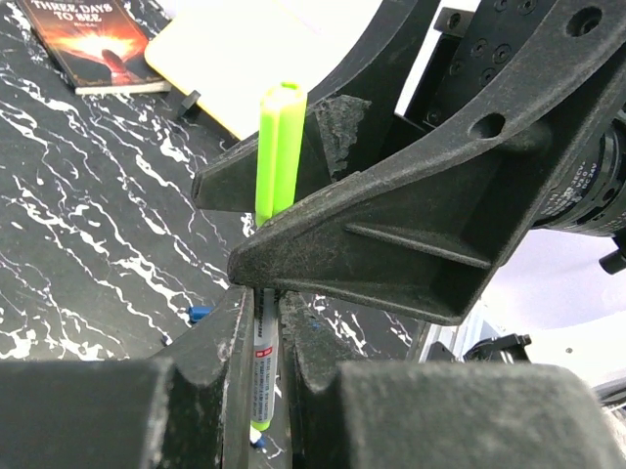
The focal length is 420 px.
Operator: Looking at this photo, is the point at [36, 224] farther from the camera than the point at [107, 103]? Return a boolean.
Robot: False
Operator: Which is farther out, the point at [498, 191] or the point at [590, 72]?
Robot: The point at [498, 191]
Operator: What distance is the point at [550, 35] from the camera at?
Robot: 4.6 inches
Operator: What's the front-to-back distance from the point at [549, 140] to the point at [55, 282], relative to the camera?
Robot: 9.0 inches
